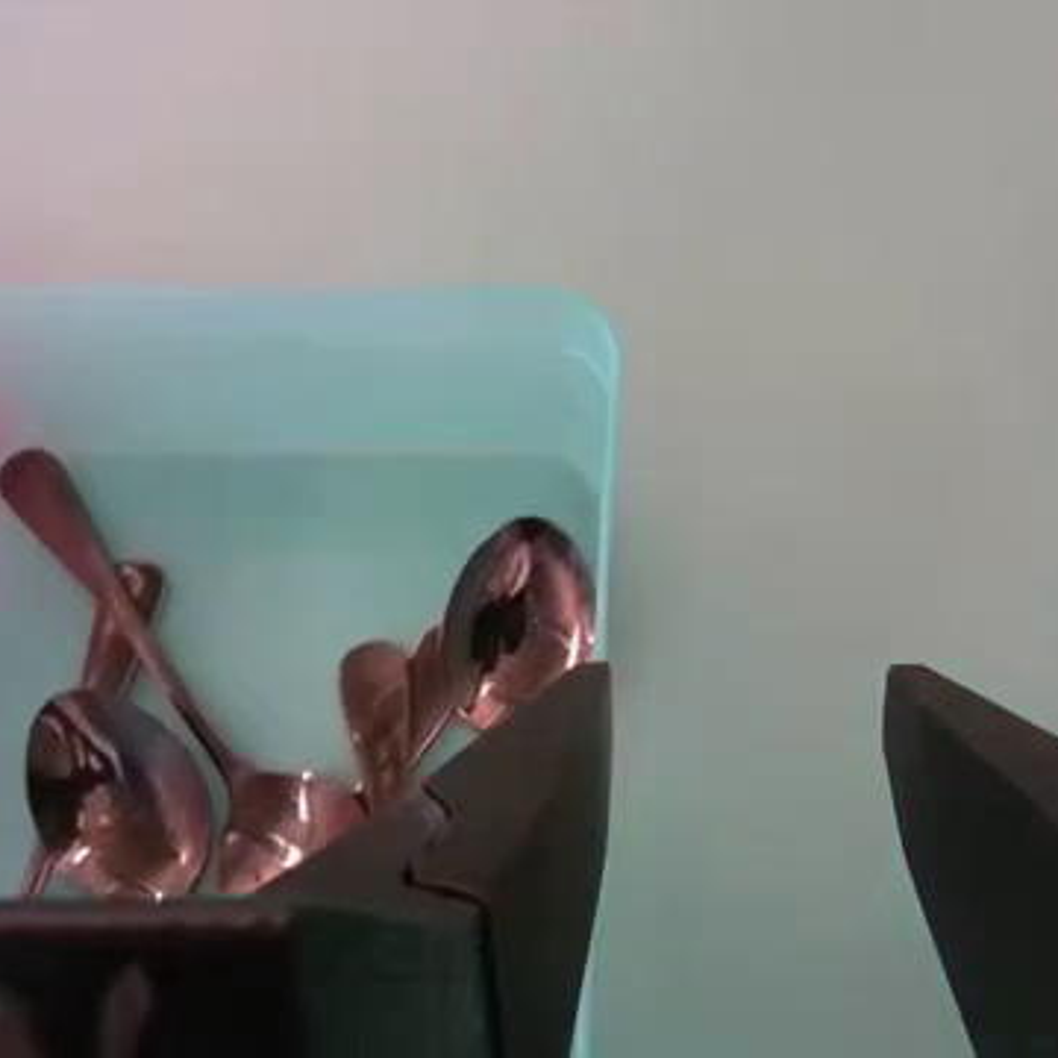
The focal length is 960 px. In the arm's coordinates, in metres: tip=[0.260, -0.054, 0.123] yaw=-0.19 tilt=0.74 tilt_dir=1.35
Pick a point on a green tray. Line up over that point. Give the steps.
Green tray: pixel (595, 380)
Spot straight below the gripper: (695, 820)
Error right in the picture ≈ -0.026 m
Error up in the picture ≈ 0.102 m
Picture right, in the arm's axes = (cos(yaw), sin(yaw)) = (cos(-0.19), sin(-0.19)) = (0.982, -0.189)
Picture up, in the arm's axes = (-sin(yaw), cos(yaw)) = (0.189, 0.982)
Move = error right · picture right + error up · picture up = -0.026 · (0.982, -0.189) + 0.102 · (0.189, 0.982) = (-0.006, 0.105) m
New position = tip + move = (0.260, -0.054) + (-0.006, 0.105) = (0.254, 0.051) m
Length of the move = √((-0.006)² + 0.105²) = 0.105 m
Lined up already (within 0.02 m)? 0.105 ≥ 0.02, so no
